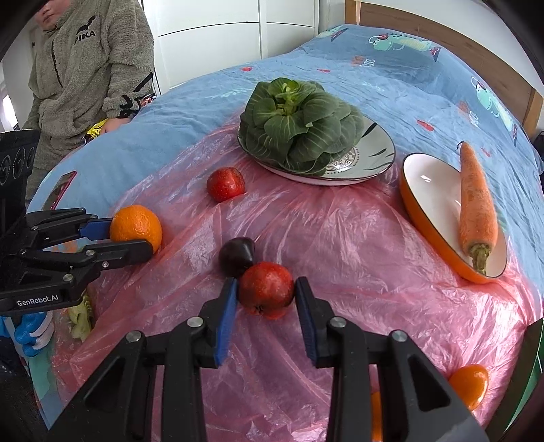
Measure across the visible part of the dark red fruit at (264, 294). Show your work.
Real span: about 3.2 cm
Opposite edges: (258, 314), (274, 262)
Apparent span = sqrt((274 - 258)^2 + (314 - 262)^2) = 54 px
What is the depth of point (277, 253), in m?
0.145
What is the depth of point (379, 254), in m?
0.131
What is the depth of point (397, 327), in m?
0.105
